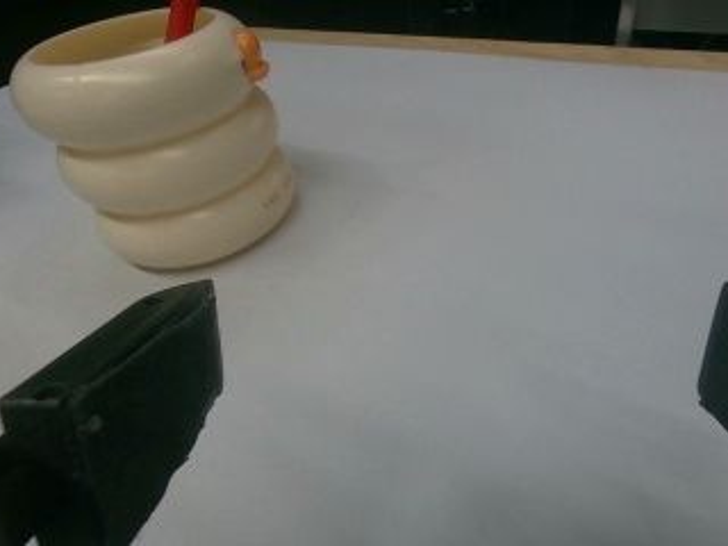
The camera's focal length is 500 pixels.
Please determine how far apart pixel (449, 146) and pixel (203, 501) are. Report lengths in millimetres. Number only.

232

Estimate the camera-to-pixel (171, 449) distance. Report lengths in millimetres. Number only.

74

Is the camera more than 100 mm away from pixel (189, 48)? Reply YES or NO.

YES

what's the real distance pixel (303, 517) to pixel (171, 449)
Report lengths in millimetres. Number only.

91

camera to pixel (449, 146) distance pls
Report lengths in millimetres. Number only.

304

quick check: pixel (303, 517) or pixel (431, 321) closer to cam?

pixel (303, 517)

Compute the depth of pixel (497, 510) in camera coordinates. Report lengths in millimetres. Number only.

140

